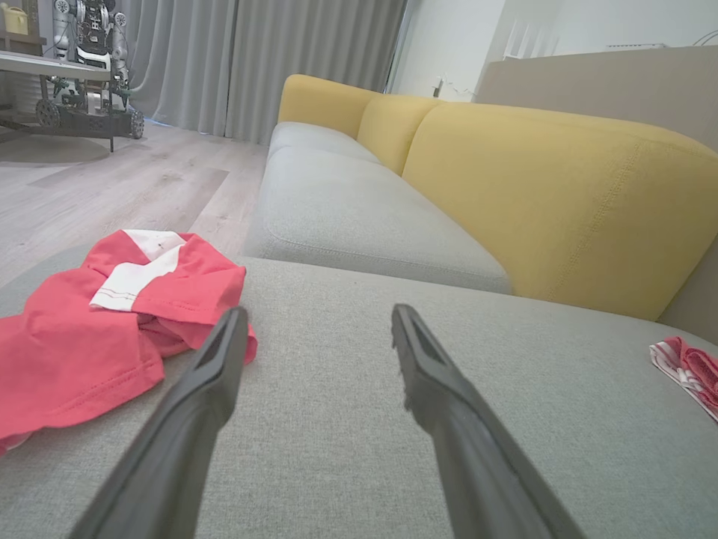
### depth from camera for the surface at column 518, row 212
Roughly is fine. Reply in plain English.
Around 0.90 m.

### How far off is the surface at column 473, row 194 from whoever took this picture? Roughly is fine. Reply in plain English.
I'd say 1.11 m.

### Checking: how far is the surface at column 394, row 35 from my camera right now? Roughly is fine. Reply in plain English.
The surface at column 394, row 35 sits about 3.43 m away.

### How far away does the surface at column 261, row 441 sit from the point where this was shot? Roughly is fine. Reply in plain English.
I'd say 0.23 m.

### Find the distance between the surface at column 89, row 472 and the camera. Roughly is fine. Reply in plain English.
0.19 m or so.

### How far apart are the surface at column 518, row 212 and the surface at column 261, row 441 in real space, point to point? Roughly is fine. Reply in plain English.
That's roughly 0.83 m.

